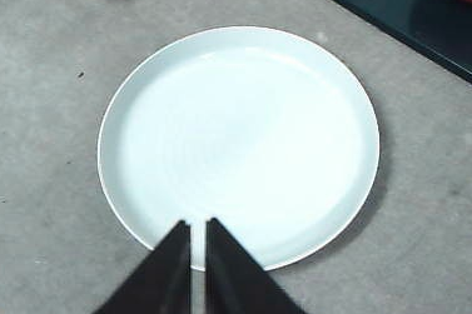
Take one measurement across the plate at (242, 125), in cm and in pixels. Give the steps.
Real size ≈ 18.5 cm
Edge pixels: (98, 148), (378, 148)
Size in the image = 378 - 98 = 280 px
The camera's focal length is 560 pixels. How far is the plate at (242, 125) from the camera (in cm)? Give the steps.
Depth = focal length · real size / size in the image = 560 · 18.5 / 280 = 37.0 cm
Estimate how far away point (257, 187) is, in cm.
36.9
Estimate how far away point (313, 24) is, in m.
0.44
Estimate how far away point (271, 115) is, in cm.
39.6
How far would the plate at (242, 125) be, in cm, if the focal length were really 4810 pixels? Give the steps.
Depth = focal length · real size / size in the image = 4810 · 18.5 / 280 = 317.8 cm
